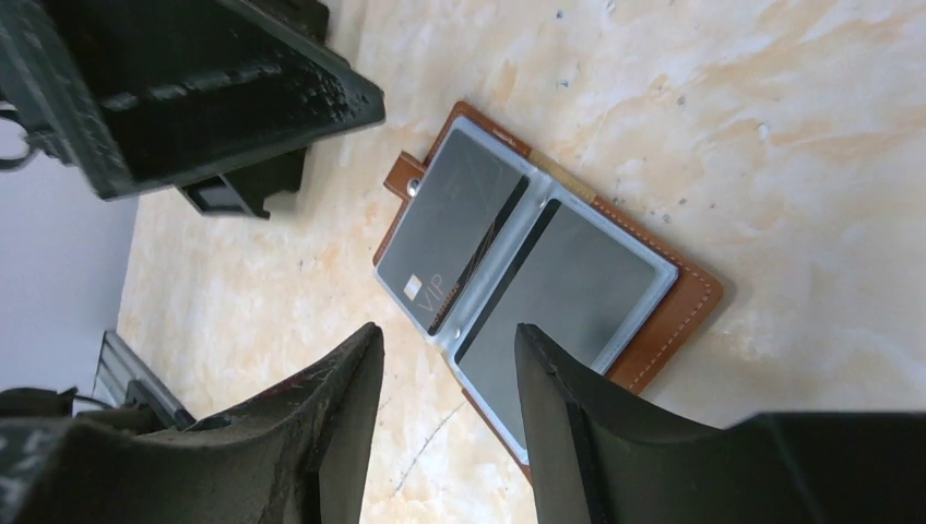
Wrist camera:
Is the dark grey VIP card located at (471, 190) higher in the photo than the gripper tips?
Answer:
Yes
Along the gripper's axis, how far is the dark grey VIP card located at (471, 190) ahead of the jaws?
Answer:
8.4 centimetres
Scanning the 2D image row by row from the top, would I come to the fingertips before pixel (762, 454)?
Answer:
Yes
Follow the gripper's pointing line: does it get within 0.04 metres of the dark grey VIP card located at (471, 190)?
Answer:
Yes
